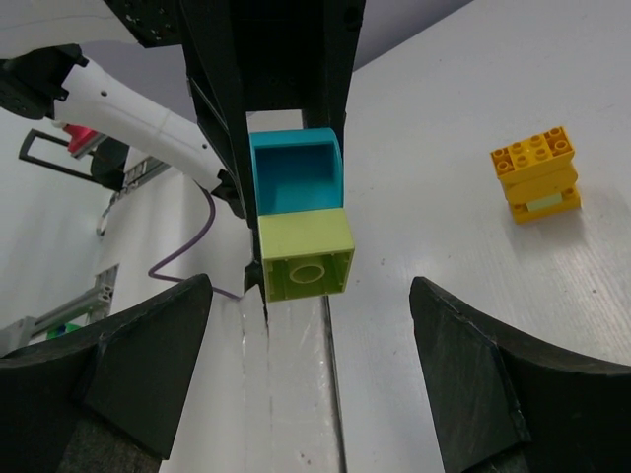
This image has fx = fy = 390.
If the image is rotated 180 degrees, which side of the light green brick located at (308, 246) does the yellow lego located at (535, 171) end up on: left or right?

Left.

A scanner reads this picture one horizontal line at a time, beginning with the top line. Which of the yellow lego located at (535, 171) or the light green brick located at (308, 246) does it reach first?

The yellow lego.

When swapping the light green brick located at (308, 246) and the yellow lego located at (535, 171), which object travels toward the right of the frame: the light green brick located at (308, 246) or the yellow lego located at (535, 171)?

The light green brick.

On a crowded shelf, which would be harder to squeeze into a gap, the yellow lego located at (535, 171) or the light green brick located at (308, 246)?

The yellow lego.

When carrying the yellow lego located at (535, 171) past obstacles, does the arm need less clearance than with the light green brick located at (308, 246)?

No.

